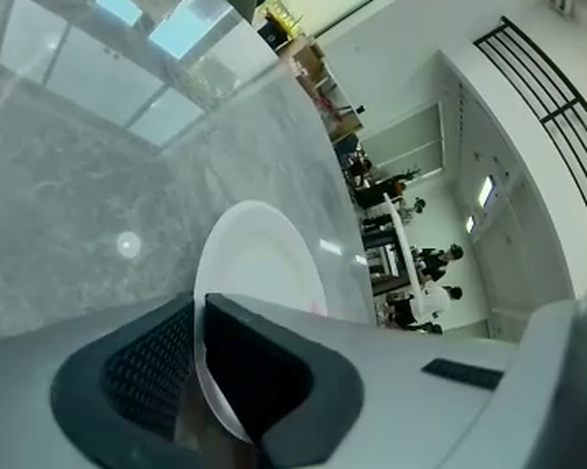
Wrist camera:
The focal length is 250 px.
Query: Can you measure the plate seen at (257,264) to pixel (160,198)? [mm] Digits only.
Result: 80
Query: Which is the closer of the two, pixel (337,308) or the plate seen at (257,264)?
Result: plate seen at (257,264)
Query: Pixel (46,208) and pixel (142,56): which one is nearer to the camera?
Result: pixel (46,208)
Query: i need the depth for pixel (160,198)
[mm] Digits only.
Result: 110
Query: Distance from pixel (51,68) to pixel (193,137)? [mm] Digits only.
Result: 97
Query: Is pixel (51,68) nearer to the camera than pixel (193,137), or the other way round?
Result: pixel (51,68)
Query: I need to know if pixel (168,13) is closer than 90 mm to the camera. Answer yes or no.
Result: No
